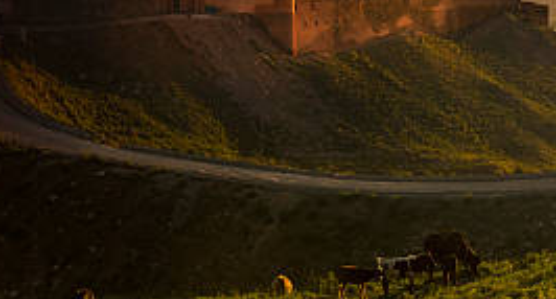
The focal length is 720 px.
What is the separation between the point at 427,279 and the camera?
21589 mm

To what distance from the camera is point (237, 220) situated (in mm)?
30377

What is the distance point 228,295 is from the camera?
953 inches

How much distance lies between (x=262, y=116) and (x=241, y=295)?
1440 inches

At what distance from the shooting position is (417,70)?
78802 millimetres

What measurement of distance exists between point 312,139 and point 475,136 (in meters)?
16.9

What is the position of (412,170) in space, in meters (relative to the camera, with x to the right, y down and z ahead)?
(9.24, 1.43, 48.62)

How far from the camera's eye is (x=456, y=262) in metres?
22.2

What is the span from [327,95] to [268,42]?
368 inches

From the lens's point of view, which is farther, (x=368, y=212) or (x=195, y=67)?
(x=195, y=67)

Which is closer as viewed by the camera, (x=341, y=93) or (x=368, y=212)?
(x=368, y=212)

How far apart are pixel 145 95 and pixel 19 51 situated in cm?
946

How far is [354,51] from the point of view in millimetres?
79723

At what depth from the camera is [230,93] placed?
60.6m

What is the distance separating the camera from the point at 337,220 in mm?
29482

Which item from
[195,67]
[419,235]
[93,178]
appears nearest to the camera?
[419,235]

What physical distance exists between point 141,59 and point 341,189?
31816 mm

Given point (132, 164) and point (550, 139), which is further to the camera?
point (550, 139)

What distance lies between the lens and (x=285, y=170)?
124ft

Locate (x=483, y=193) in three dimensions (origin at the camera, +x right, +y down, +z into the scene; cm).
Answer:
(914, 194, 3121)

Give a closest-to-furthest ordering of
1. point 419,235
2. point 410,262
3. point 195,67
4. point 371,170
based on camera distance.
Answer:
point 410,262 < point 419,235 < point 371,170 < point 195,67

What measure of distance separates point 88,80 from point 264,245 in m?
30.6

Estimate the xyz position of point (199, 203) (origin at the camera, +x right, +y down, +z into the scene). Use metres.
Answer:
(-3.32, 2.37, 31.82)
